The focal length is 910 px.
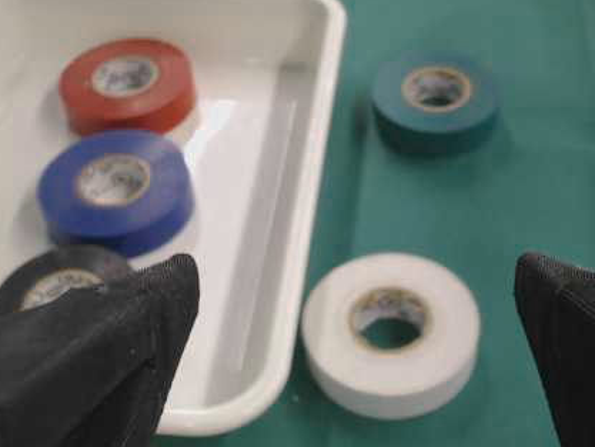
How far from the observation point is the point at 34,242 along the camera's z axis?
46.1 centimetres

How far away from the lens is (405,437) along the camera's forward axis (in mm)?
371

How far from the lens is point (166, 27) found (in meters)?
0.546

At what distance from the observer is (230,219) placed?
1.517 ft

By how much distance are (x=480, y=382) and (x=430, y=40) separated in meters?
0.245

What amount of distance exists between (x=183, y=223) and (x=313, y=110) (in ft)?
0.281

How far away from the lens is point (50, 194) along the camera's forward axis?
0.453m

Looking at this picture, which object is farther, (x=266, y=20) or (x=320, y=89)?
(x=266, y=20)

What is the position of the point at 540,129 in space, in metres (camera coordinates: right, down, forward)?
(0.133, -0.052, 0.493)

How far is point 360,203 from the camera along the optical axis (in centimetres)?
46.4

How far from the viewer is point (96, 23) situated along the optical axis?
21.69 inches

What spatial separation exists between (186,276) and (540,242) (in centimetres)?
31.2

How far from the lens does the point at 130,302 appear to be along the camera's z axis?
130 mm

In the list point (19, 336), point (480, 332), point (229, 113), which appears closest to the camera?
point (19, 336)

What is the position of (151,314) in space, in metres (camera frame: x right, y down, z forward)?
(-0.022, 0.014, 0.136)

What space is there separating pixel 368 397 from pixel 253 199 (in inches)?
5.64

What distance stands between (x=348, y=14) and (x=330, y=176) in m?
0.146

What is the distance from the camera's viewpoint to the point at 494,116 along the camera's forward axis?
482 mm

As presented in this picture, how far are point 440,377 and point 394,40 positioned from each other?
257 mm

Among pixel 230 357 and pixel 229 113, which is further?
pixel 229 113

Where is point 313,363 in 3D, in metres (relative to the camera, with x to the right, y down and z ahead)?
(0.007, 0.058, 0.379)

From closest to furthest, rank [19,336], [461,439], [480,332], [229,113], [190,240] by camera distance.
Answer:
[19,336] < [461,439] < [480,332] < [190,240] < [229,113]

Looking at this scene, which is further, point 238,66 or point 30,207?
point 238,66
